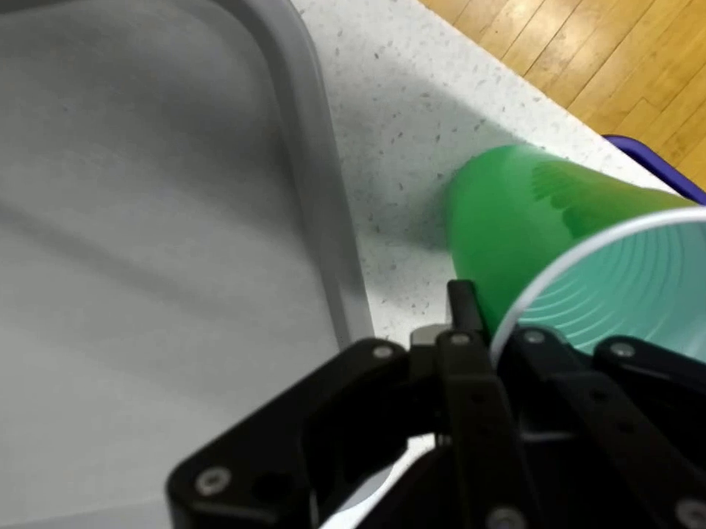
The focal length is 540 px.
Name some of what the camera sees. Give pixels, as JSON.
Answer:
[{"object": "cup", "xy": [545, 195]}]

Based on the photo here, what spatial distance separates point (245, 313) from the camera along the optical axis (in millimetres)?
264

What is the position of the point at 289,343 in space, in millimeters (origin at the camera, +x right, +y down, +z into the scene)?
(-32, 40, 274)

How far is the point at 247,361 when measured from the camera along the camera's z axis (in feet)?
0.915

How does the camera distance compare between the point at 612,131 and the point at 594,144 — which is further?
the point at 612,131

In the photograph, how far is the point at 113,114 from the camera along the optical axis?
21.5cm

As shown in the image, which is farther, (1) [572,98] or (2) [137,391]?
(1) [572,98]

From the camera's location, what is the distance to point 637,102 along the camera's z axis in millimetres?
1080

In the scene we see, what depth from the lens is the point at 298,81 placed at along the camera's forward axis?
0.194 m

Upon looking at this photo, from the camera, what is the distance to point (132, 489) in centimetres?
32.4

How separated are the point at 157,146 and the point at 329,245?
8.1 cm

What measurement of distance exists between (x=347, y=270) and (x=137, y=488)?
20.1 cm

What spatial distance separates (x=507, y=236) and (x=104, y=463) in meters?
0.274

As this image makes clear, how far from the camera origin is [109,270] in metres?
0.249

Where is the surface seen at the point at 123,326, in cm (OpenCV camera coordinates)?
(-11.1, 3.0, 26.5)

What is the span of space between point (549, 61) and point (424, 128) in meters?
0.952

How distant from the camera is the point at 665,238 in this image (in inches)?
7.15

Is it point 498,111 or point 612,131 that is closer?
point 498,111
